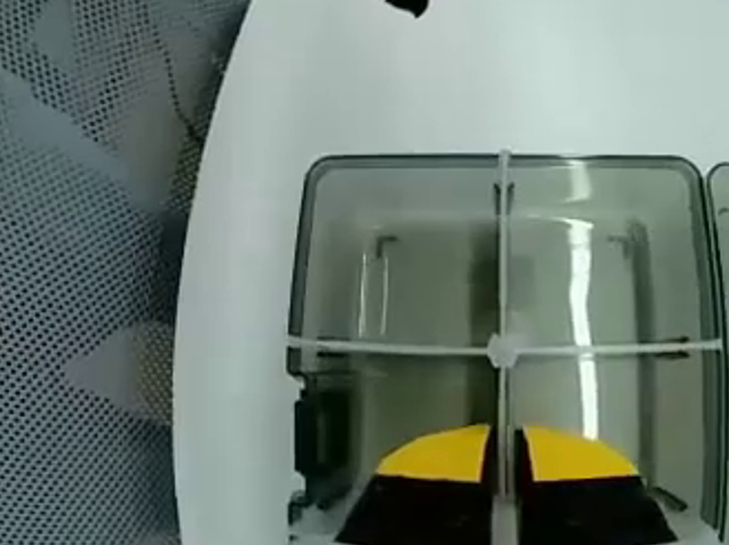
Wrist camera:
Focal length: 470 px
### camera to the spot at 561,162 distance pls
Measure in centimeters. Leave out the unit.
12.0

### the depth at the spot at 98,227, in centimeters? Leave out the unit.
20.4

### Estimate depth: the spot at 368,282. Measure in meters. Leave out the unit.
0.174

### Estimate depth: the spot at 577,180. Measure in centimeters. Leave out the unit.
12.7

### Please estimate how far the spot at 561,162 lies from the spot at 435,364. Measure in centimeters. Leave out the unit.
8.1

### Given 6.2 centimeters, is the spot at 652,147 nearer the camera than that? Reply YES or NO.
NO

